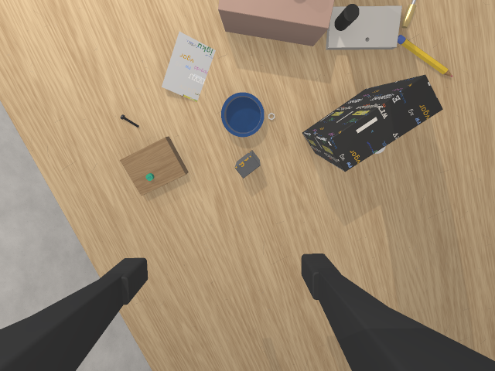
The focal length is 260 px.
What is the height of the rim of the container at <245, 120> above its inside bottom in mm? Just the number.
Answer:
24
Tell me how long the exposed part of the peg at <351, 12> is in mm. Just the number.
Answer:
38
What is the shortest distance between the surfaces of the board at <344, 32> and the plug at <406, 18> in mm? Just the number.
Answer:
7
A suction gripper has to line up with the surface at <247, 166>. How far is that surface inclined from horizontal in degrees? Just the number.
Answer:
0
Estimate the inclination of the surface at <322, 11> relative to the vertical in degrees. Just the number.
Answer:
90
